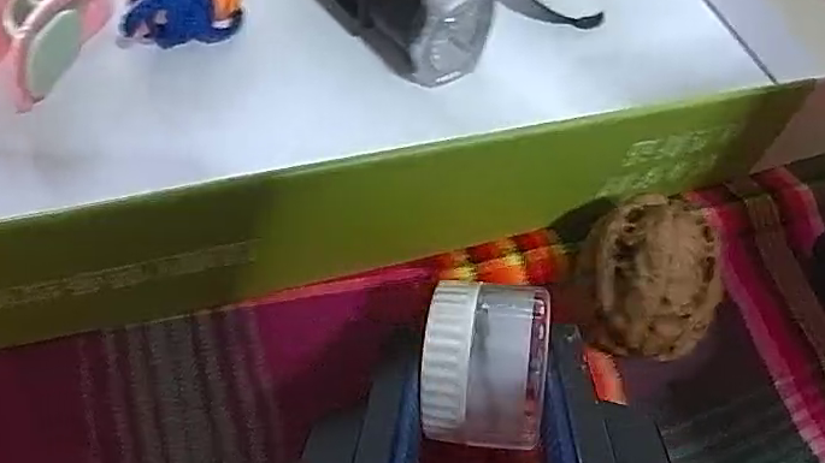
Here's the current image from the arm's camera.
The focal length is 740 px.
Which side, right or left, should the arm veer to deliberately nudge the walnut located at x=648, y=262?
A. left
B. right
Answer: B.
Placing a thin print of this photo face up on a lightbox and looking down, which side would the walnut appear on: right or left?
A. left
B. right
Answer: B.
